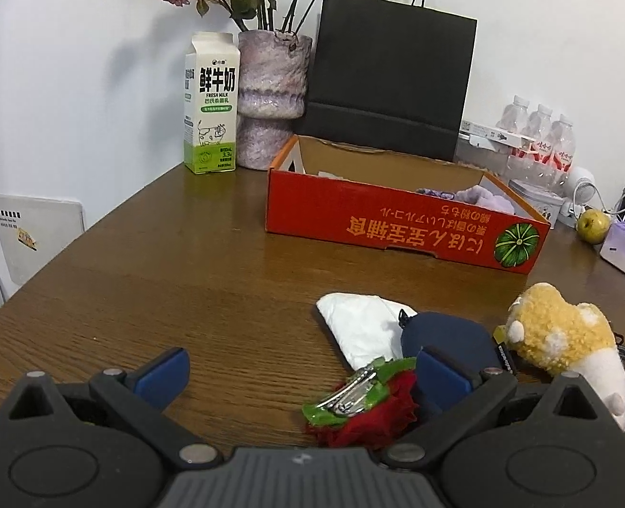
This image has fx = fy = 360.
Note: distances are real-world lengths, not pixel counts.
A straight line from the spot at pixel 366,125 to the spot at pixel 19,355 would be 54.4 centimetres long.
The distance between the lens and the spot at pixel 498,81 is 57.6 centimetres.
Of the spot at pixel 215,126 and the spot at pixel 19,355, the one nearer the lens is the spot at pixel 19,355.
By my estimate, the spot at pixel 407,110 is 52.6 centimetres from the camera.
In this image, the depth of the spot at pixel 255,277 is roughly 30.6 centimetres.
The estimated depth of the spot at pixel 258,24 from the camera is 47.4 centimetres.
